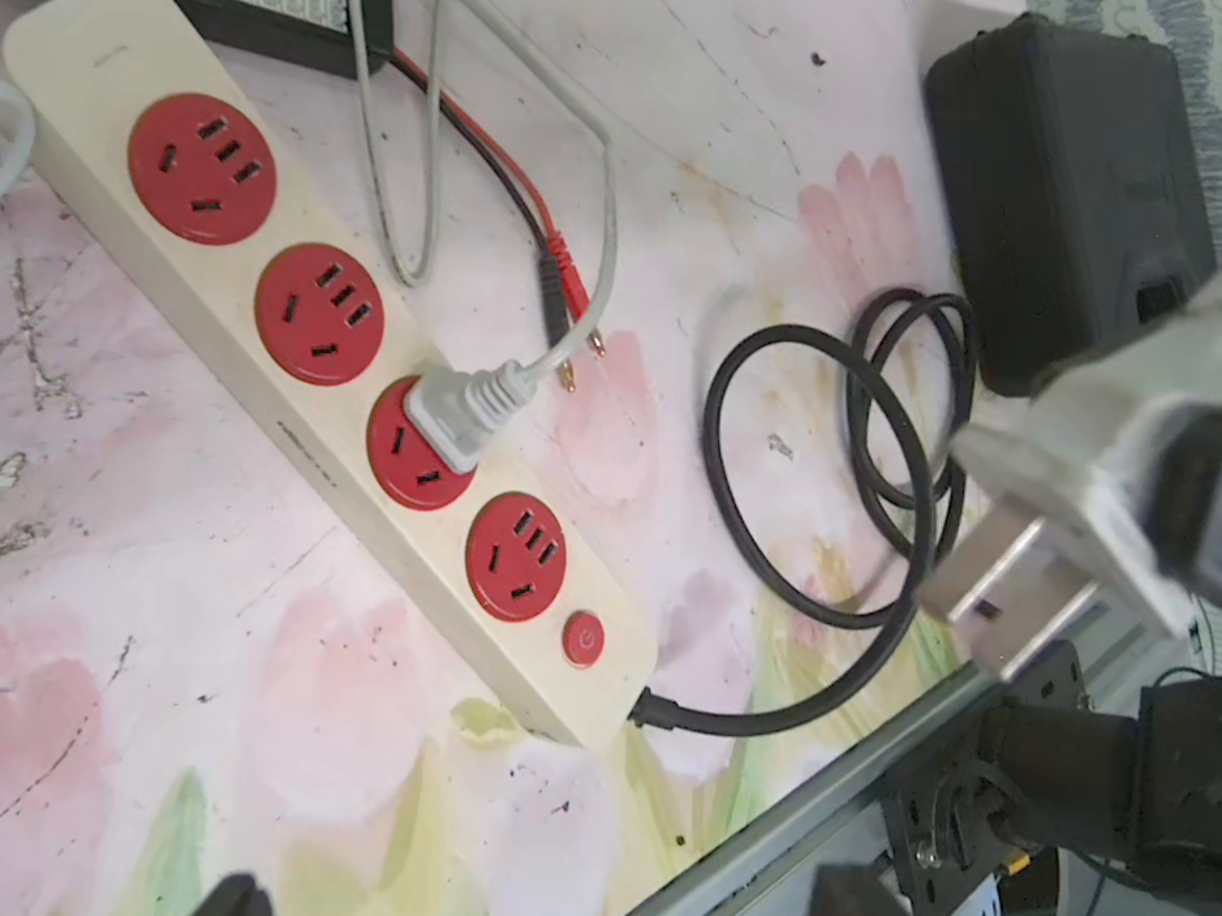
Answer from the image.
A grasp on the power strip at (158, 158) requires a jaw opening of about 5.2 cm.
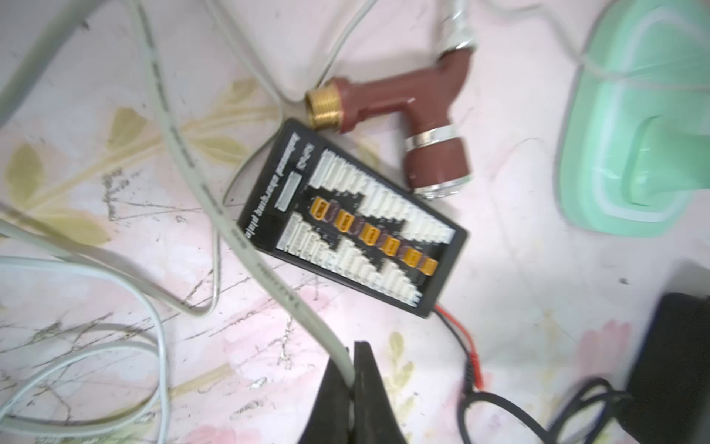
A grasp on the black connector board at (326, 215) requires a jaw opening of about 6.6 cm.
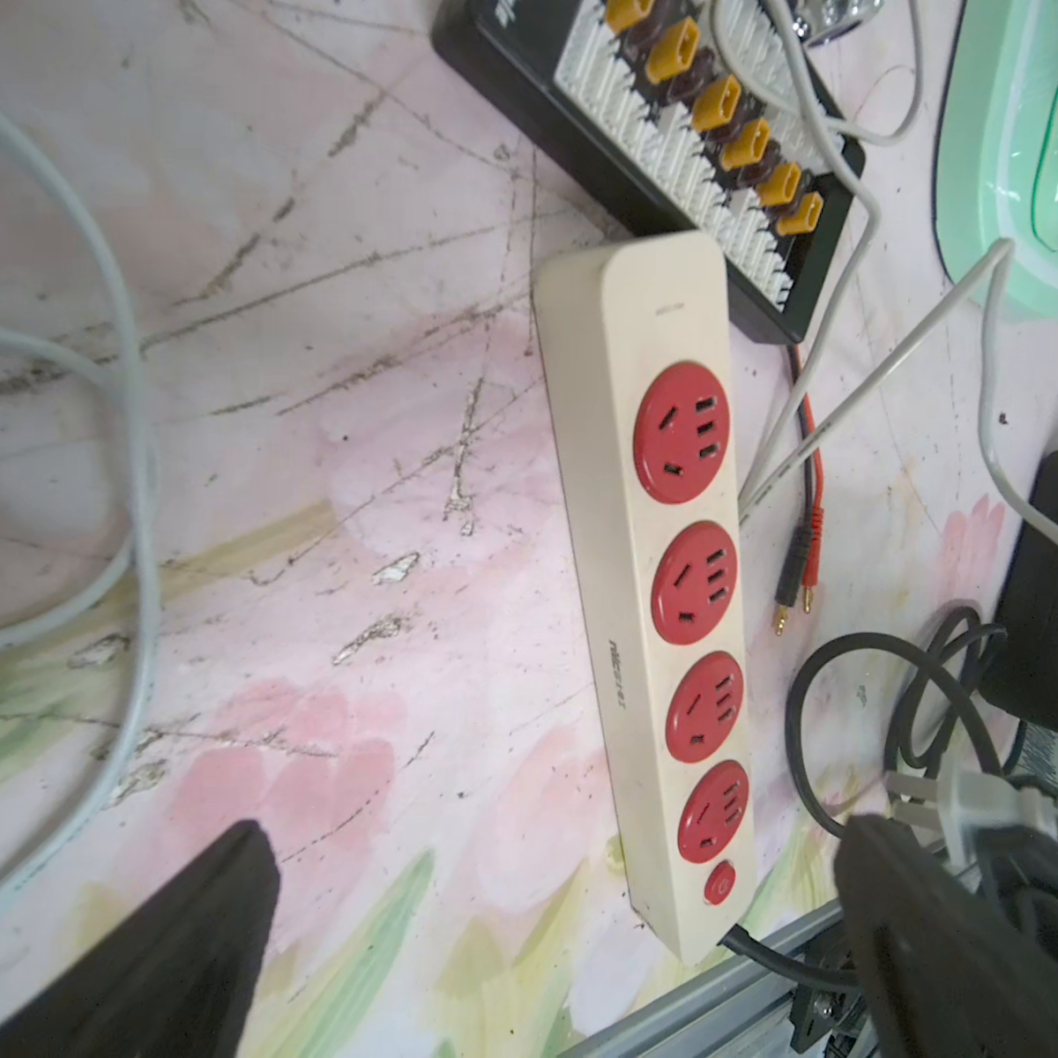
A grasp on the cream power strip at (631, 306) requires a jaw opening of about 5.1 cm.
